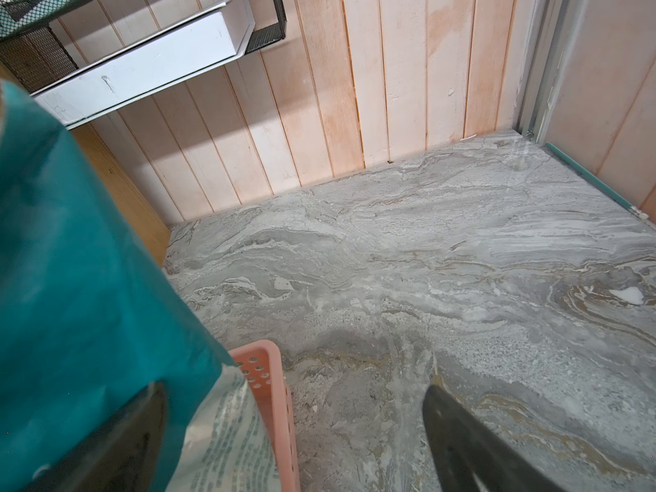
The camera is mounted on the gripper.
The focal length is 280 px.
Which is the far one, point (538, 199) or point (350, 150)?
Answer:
Point (350, 150).
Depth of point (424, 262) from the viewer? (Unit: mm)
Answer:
374 millimeters.
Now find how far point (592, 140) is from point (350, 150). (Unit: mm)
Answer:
337 millimeters.
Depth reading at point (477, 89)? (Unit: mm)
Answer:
492 millimeters.
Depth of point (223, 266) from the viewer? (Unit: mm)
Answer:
455 millimeters.
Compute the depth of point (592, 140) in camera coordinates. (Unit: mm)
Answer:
428 millimeters.
